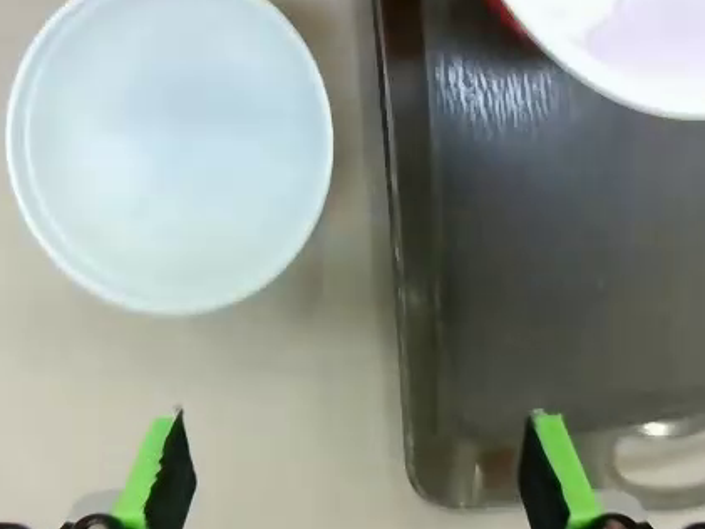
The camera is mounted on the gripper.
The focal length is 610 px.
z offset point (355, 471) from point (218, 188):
5 centimetres
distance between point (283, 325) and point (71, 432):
13 centimetres
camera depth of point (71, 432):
28 centimetres
